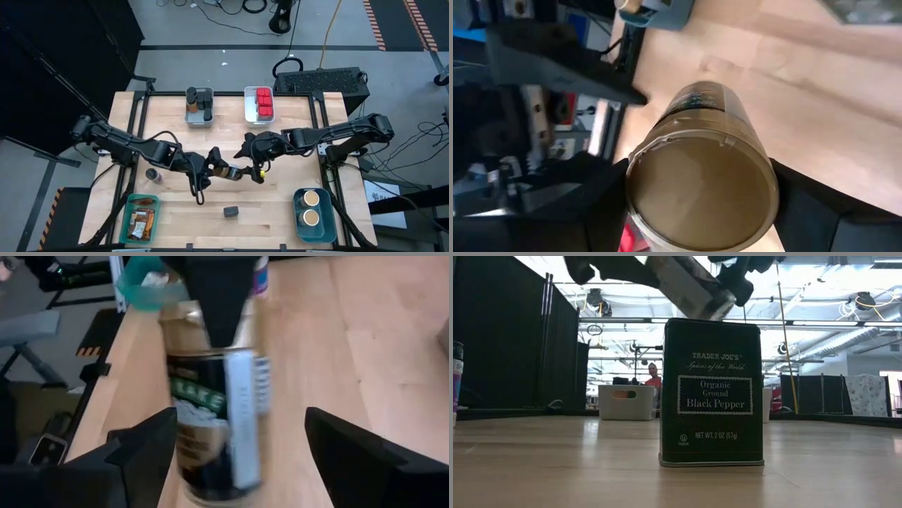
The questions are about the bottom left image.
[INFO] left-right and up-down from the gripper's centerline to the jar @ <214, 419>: Left: 13 mm; down: 6 mm
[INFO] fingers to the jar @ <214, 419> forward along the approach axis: 8 mm
